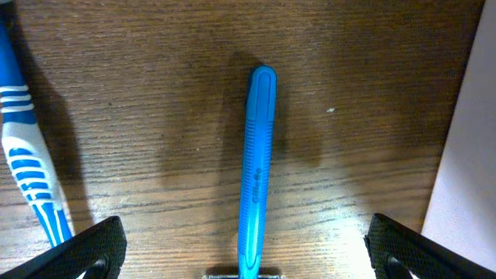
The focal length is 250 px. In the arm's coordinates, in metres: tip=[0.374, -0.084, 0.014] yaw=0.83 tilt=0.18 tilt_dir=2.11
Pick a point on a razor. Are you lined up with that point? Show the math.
Razor: at (260, 170)
Where the gripper would land: (245, 214)
Offset right in the picture ≈ 0.005 m
Offset up in the picture ≈ 0.020 m
Picture right, in the arm's axes = (cos(yaw), sin(yaw)) = (cos(0.83), sin(0.83)) = (0.675, 0.738)
Picture up, in the arm's axes = (-sin(yaw), cos(yaw)) = (-0.738, 0.675)
Move = offset right × picture right + offset up × picture up = 0.005 × (0.675, 0.738) + 0.020 × (-0.738, 0.675) = (-0.011, 0.017) m
New position = tip + move = (0.374, -0.084) + (-0.011, 0.017) = (0.363, -0.067) m
Distance to move = √((-0.011)² + 0.017²) = 0.02025 m
Lined up (within 0.02 m)? 0.02025 ≥ 0.02, so no
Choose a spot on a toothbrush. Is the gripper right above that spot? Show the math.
Toothbrush: at (28, 155)
Where the gripper would land: (245, 214)
Offset right in the picture ≈ -0.080 m
Offset up in the picture ≈ 0.027 m
Picture right, in the arm's axes = (cos(yaw), sin(yaw)) = (cos(0.83), sin(0.83)) = (0.675, 0.738)
Picture up, in the arm's axes = (-sin(yaw), cos(yaw)) = (-0.738, 0.675)
Move = offset right × picture right + offset up × picture up = -0.080 × (0.675, 0.738) + 0.027 × (-0.738, 0.675) = (-0.074, -0.041) m
New position = tip + move = (0.374, -0.084) + (-0.074, -0.041) = (0.300, -0.125) m
Distance to move = √((-0.074)² + (-0.041)²) = 0.085 m
Lined up (within 0.02 m)? 0.085 ≥ 0.02, so no
